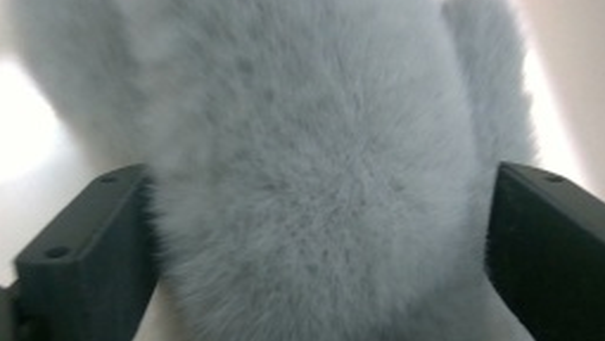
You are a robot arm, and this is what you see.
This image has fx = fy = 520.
**Question:** I want to know how far the spot at (88, 145) is from the camera.
**Answer:** 14.1 centimeters

**Question:** What's the z-distance of the spot at (65, 311) from the camera?
**Answer:** 7.2 centimeters

**Question:** Estimate depth: the spot at (15, 3).
**Answer:** 14.8 centimeters

**Question:** Between the spot at (69, 197) and the spot at (572, 13), what's closest to the camera?
**Answer:** The spot at (69, 197)

